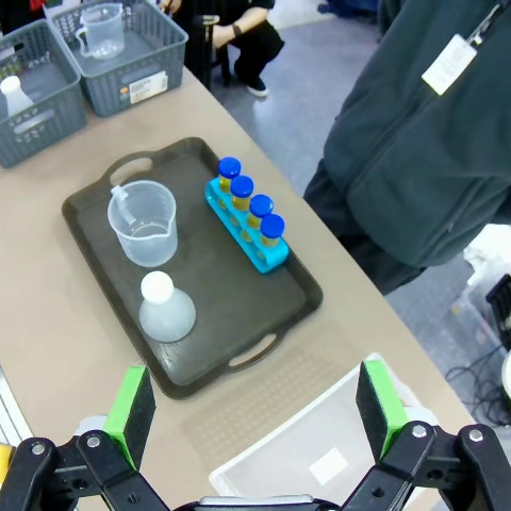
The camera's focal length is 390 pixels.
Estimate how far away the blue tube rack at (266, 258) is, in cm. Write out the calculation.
Real size ~ 17.7 cm
Opposite edges: (213, 178), (278, 265)
Apparent size = sqrt((278 - 213)**2 + (265 - 178)**2) = 109 px
Depth = focal length * real size / apparent size = 390 * 17.7 / 109 = 63.3 cm
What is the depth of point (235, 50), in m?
2.14
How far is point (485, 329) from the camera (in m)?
1.49
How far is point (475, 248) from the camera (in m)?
1.78
